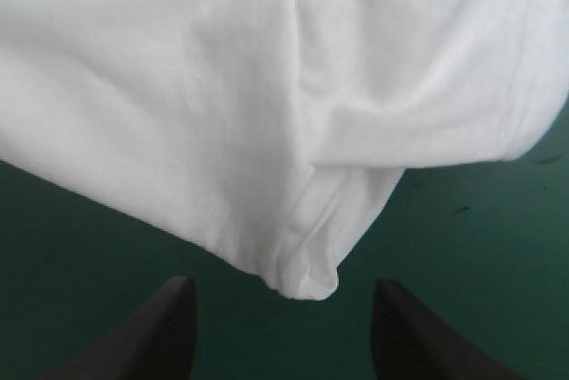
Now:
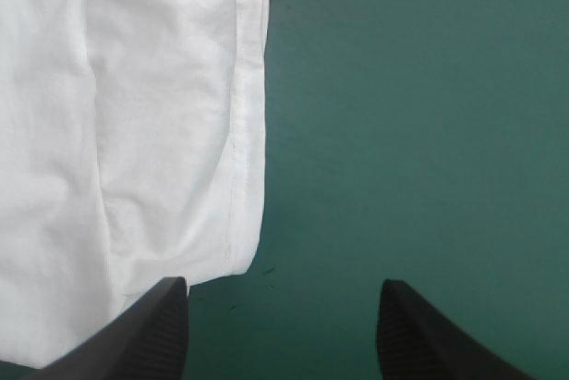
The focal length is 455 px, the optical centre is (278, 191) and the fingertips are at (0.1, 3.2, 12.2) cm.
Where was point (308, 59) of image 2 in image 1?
out of view
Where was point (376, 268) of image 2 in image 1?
out of view
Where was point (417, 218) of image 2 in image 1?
out of view
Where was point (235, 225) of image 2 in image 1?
[530, 67]
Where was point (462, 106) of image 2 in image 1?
out of view
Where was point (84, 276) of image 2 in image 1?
[249, 121]
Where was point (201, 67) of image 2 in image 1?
out of view
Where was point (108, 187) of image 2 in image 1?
out of view
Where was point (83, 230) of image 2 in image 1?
[254, 40]
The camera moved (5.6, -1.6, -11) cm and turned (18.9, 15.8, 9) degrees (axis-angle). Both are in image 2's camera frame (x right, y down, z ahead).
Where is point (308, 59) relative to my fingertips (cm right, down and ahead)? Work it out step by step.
In image 1: out of view, so can't triangulate
Estimated depth ≈ 27.1 cm
Right of the camera = (x - centre x) × depth / focal length = (308 - 278) × 27.1 / 455 = 1.8 cm
Down from the camera = (y - centre y) × depth / focal length = (59 - 191) × 27.1 / 455 = -7.9 cm
From the fingertips = (right, down, depth) - fingertips = (1.8, -7.9, 27.1) - (0.1, 3.2, 12.2) = (1.7, -11.1, 14.9) cm
Between the fingers? no
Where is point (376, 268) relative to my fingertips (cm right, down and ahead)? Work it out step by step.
In image 1: out of view, so can't triangulate
Estimated depth ≈ 28.5 cm
Right of the camera = (x - centre x) × depth / focal length = (376 - 278) × 28.5 / 455 = 6.1 cm
Down from the camera = (y - centre y) × depth / focal length = (268 - 191) × 28.5 / 455 = 4.8 cm
From the fingertips = (right, down, depth) - fingertips = (6.1, 4.8, 28.5) - (0.1, 3.2, 12.2) = (6.0, 1.6, 16.3) cm
Between the fingers? no
